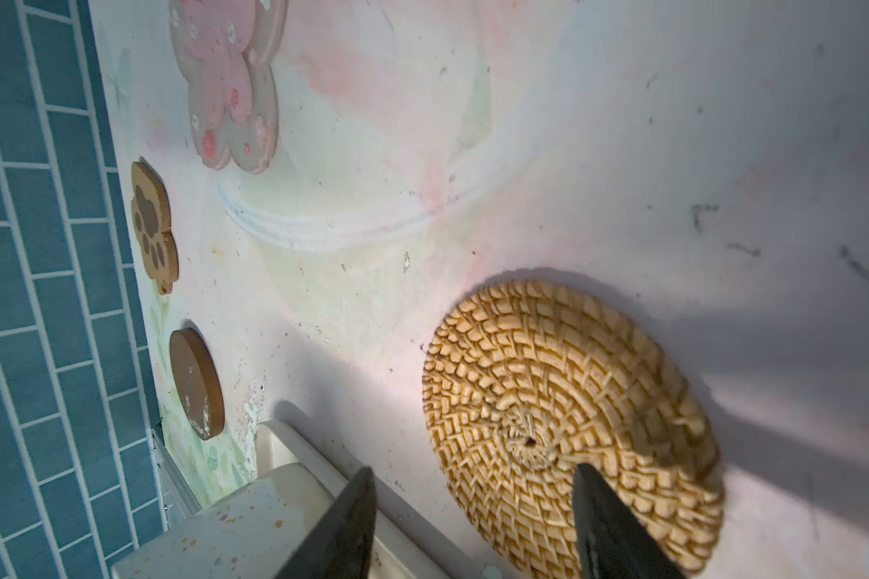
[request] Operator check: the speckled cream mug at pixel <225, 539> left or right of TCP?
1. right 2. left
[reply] 2
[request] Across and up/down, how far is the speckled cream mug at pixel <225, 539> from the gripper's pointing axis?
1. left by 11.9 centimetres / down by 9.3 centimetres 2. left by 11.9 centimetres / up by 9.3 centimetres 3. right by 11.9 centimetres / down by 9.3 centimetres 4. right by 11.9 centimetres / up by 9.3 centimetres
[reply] 1
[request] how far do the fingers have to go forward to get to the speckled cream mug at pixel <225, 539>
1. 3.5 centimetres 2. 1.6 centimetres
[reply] 1
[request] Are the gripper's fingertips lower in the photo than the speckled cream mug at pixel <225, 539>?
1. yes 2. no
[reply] 2
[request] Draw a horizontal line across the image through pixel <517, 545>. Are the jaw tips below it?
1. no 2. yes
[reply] 1
